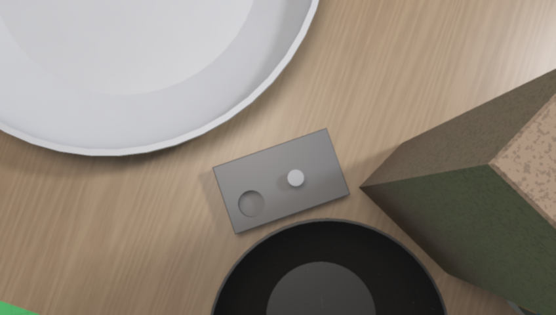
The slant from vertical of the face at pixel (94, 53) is 90 deg.
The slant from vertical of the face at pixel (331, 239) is 37 deg.
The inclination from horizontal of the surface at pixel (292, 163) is 0 deg.
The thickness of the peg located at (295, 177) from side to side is 9 millimetres.
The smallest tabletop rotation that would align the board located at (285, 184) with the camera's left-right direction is 19 deg.
